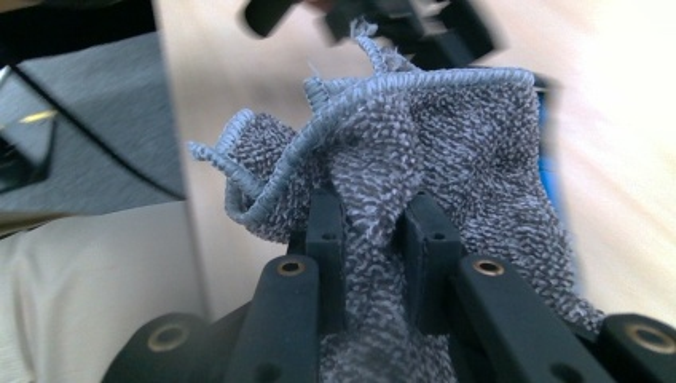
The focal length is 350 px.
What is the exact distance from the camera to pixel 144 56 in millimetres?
1450

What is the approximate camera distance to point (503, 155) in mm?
98

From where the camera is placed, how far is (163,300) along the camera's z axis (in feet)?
0.744

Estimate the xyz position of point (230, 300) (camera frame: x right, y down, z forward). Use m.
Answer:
(-0.053, 0.054, 0.170)

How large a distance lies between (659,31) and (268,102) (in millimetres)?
308

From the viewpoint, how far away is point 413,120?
0.306 ft

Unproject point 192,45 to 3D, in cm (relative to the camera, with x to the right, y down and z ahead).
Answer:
(-12.6, -12.6, 29.9)

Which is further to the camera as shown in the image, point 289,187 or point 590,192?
point 590,192

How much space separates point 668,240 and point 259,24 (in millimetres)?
250

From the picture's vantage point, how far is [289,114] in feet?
0.796

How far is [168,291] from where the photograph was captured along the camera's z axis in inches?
9.07

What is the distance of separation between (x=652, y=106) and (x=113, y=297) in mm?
377

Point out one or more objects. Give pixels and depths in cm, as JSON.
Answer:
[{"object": "grey terry cloth", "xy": [445, 150], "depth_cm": 9.4}]

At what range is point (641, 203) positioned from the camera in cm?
18.6

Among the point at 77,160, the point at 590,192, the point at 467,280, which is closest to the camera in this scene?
the point at 467,280

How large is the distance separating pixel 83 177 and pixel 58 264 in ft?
3.450

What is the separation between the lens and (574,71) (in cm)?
25.0
